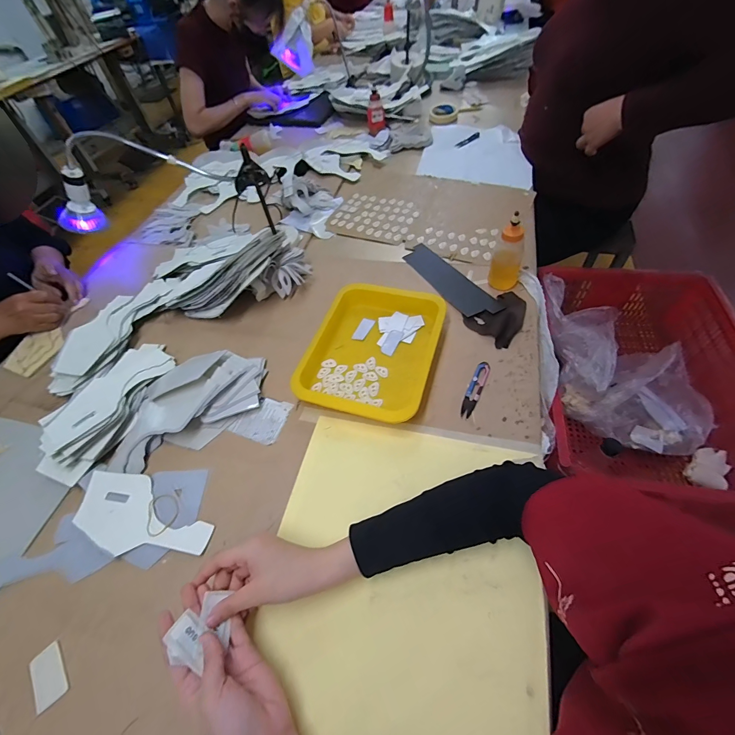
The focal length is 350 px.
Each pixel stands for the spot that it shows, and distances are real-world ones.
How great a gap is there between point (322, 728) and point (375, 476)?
244 millimetres

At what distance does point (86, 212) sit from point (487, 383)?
862 millimetres

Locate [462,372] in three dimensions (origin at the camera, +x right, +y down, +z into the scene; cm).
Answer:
(14.9, 0.8, 54.2)

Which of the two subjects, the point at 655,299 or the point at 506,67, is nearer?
the point at 655,299

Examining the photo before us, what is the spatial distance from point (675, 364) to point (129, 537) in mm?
1144

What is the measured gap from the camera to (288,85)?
134.7 centimetres

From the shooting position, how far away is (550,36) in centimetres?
79.9

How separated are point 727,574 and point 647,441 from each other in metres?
0.763

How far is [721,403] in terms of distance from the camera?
790mm

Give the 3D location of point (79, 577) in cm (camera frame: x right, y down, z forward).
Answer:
(-35.2, 25.7, 42.2)

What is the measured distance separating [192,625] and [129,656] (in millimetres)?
109

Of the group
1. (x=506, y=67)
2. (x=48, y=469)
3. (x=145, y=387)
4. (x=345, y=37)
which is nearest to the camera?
(x=48, y=469)

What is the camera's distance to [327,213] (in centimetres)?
89.1

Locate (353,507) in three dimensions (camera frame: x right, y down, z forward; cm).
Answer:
(-1.7, 17.7, 43.6)

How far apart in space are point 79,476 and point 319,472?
0.343 meters

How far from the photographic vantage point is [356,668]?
35.5 cm

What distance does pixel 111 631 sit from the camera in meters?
0.393

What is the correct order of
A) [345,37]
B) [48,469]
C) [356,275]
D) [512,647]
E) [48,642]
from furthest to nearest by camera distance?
1. [345,37]
2. [356,275]
3. [48,469]
4. [48,642]
5. [512,647]

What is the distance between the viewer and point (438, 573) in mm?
391

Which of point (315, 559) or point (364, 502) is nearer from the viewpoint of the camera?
point (315, 559)

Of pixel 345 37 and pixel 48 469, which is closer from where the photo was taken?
pixel 48 469

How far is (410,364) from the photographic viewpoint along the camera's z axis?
0.547m

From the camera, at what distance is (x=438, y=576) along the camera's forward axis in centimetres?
38.9
